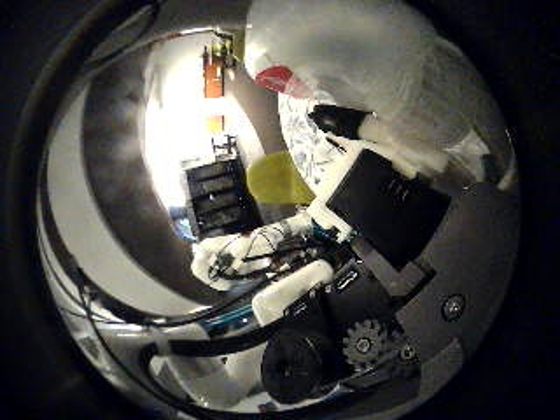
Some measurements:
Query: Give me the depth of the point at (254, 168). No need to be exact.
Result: Approx. 1.07 m
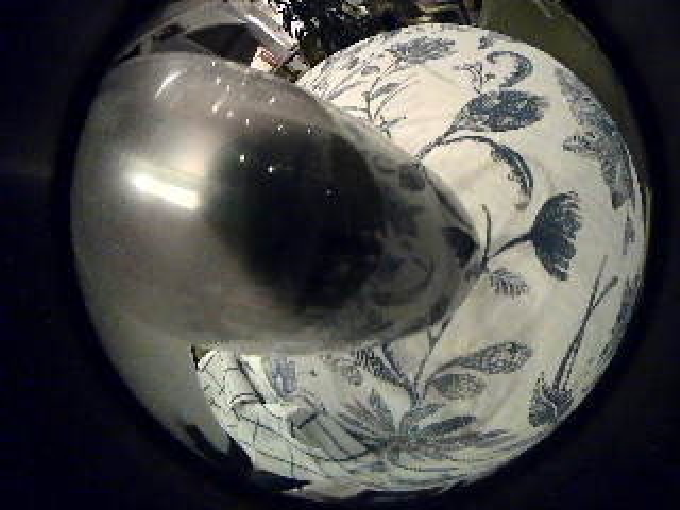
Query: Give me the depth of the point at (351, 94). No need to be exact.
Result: Approx. 0.15 m
